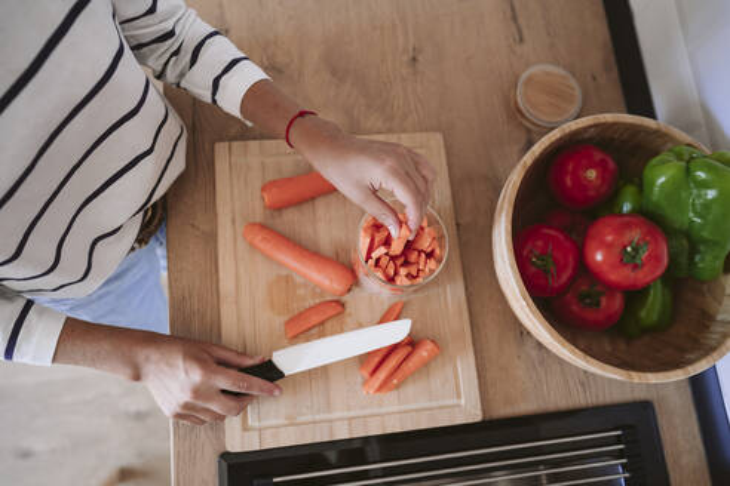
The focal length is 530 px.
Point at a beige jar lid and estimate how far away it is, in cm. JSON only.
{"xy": [548, 95], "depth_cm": 68.5}
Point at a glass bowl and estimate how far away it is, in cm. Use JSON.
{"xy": [389, 286], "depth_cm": 59.0}
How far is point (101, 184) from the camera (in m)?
0.525
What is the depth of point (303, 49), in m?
0.694
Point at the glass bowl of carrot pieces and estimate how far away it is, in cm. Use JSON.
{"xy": [399, 254], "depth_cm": 58.9}
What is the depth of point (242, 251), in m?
0.617
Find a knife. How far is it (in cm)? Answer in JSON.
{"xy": [328, 350], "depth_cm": 57.3}
